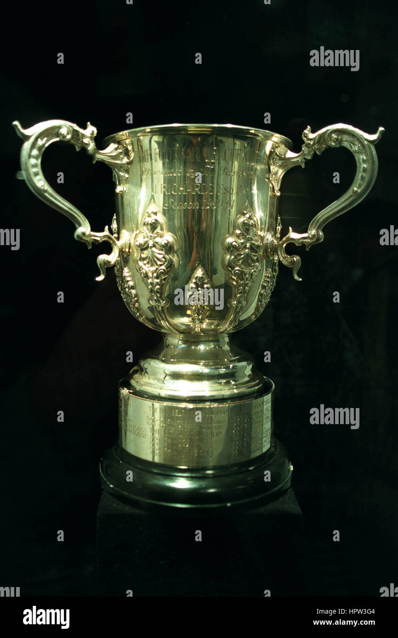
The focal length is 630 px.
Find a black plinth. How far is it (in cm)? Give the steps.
Position in the image: (195, 559)
Edge pixels: (99, 552), (294, 550)
Size in the image = √((294 - 99)² + (552 - 550)²) = 195 px
Actual size ≈ 18.9 cm
Depth = focal length · actual size / size in the image = 630 · 18.9 / 195 = 61.1 cm
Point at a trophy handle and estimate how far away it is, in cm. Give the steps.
Position in the image: (54, 199)
Edge pixels: (43, 122), (117, 256)
Size in the image = √((117 - 43)² + (256 - 122)²) = 153 px
Actual size ≈ 14.7 cm
Depth = focal length · actual size / size in the image = 630 · 14.7 / 153 = 60.5 cm
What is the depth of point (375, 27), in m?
0.730
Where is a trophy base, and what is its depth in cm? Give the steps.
Position in the image: (197, 482)
Edge pixels: (101, 482), (289, 482)
Size in the image = 289 - 101 = 188 px
Actual size ≈ 18.4 cm
Depth = focal length · actual size / size in the image = 630 · 18.4 / 188 = 61.7 cm
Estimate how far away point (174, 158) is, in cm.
59.5
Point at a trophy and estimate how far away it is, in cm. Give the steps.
Position in the image: (196, 299)
Edge pixels: (196, 509), (199, 126)
Size in the image = √((199 - 196)² + (509 - 126)²) = 383 px
Actual size ≈ 37.7 cm
Depth = focal length · actual size / size in the image = 630 · 37.7 / 383 = 62.0 cm
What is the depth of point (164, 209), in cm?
60.2
